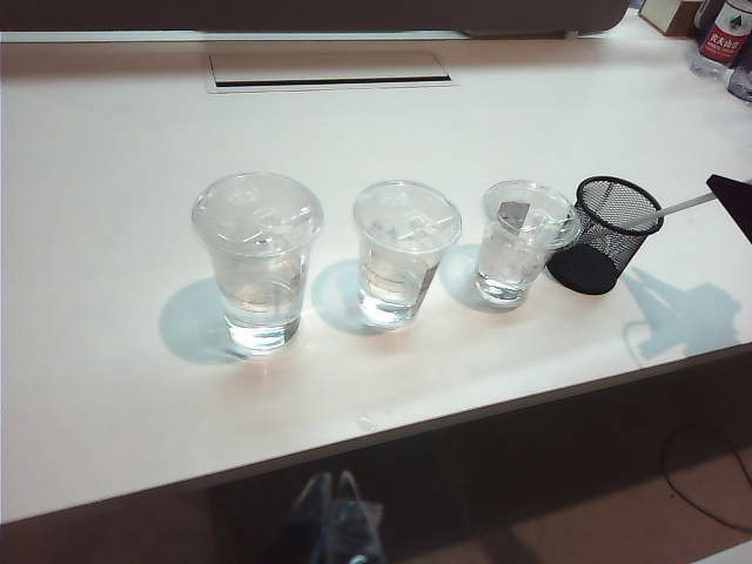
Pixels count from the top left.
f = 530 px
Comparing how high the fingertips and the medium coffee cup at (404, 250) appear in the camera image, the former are lower.
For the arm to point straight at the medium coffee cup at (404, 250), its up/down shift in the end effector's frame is 0.109 m down.
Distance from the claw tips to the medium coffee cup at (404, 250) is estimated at 0.349 m.
